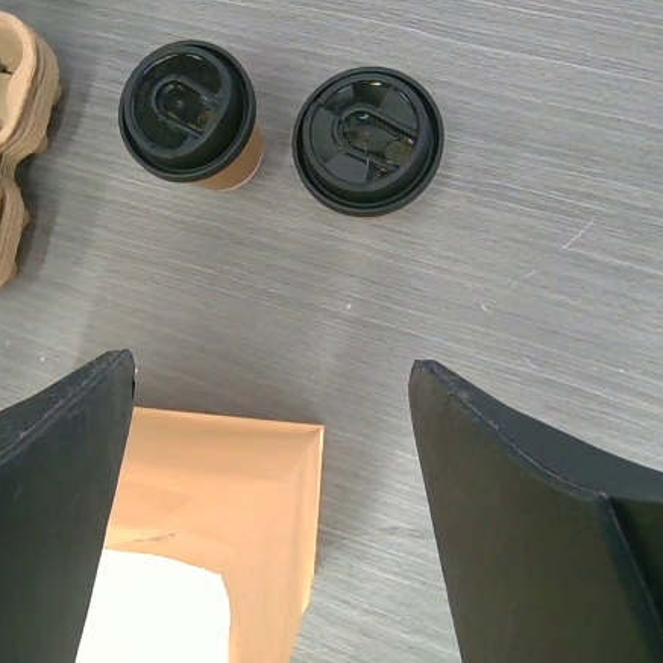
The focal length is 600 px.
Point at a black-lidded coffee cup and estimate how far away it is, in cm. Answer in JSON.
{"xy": [366, 147], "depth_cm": 34.4}
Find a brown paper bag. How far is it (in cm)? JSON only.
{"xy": [178, 515], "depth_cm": 20.8}
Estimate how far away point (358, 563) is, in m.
0.425
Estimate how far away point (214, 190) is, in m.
0.450
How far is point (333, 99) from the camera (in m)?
0.349
